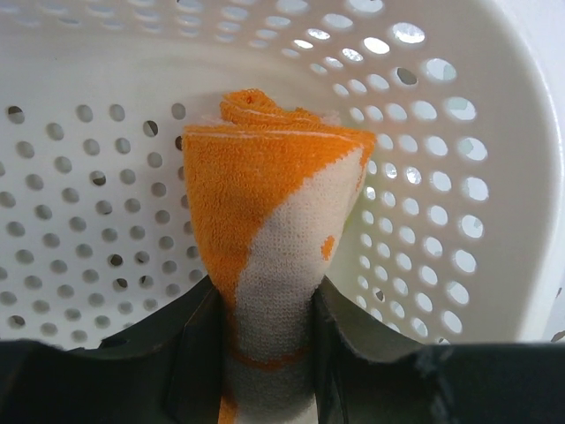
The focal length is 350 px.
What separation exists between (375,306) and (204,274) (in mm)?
77

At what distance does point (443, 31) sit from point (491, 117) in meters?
0.02

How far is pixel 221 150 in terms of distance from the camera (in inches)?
3.78

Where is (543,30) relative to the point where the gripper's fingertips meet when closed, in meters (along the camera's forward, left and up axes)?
(0.003, -0.122, 0.106)

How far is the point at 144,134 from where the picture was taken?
124 mm

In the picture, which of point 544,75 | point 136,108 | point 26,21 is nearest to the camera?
point 544,75

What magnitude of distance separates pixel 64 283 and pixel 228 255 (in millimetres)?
82

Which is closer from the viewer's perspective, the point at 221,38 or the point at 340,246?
the point at 221,38

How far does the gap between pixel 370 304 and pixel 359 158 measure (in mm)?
76

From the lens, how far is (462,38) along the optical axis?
0.07 m

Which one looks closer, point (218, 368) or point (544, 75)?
point (544, 75)

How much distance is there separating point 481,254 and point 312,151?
56 mm

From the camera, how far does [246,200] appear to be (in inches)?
3.83

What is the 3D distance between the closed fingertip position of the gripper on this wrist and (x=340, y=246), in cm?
3.8

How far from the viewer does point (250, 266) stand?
0.343 feet

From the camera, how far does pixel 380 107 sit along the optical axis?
10.9 cm

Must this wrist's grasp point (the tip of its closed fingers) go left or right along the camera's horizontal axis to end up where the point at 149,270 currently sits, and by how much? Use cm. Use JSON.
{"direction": "left", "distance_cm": 5.0}

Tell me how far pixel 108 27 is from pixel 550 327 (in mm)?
306

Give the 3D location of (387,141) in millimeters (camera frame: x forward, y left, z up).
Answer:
(119, -34, 25)

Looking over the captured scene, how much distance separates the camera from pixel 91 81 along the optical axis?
0.371 ft

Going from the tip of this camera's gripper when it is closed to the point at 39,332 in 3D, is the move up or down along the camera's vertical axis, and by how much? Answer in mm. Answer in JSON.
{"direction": "down", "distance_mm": 25}

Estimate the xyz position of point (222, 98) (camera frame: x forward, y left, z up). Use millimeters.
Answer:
(124, 24, 42)

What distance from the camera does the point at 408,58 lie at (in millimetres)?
80

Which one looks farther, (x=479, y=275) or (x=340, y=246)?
(x=340, y=246)

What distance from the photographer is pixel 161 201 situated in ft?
0.44

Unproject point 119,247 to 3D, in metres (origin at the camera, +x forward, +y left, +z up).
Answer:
(0.138, 0.068, -0.013)

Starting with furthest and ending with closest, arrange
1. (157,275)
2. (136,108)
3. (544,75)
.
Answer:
(157,275) > (136,108) > (544,75)
